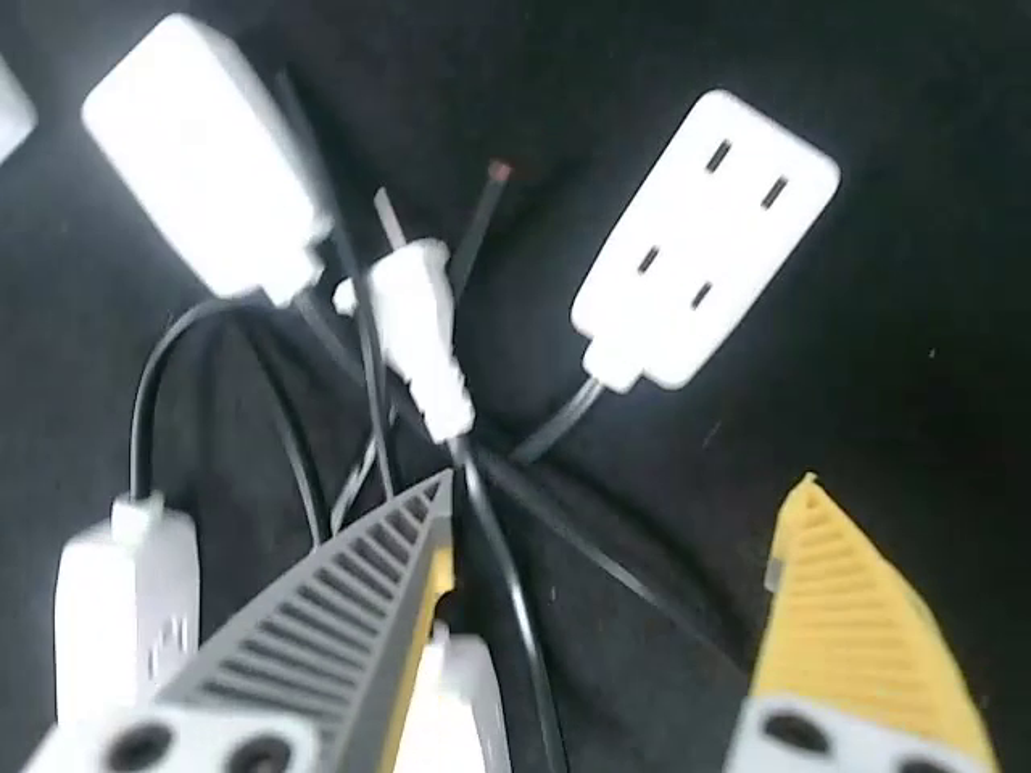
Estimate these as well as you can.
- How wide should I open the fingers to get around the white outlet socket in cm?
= 3.0
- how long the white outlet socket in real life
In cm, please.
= 5.7
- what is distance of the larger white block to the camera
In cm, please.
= 14.5
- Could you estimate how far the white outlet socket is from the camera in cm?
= 13.6
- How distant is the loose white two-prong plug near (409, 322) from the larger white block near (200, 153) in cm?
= 5.3
